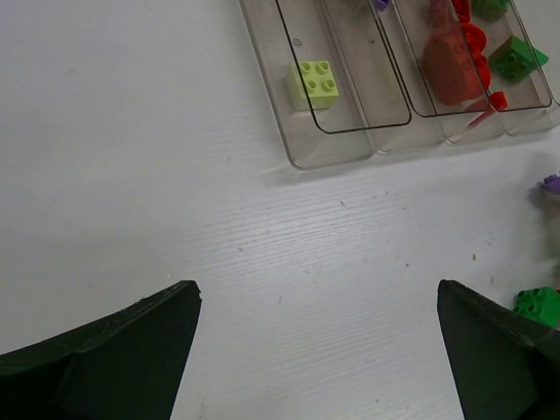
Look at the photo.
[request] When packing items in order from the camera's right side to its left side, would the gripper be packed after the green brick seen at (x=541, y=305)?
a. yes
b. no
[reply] a.
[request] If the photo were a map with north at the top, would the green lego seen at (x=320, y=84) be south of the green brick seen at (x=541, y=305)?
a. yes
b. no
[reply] b.
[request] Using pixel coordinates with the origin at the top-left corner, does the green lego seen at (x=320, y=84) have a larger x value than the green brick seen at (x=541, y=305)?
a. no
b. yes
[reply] a.
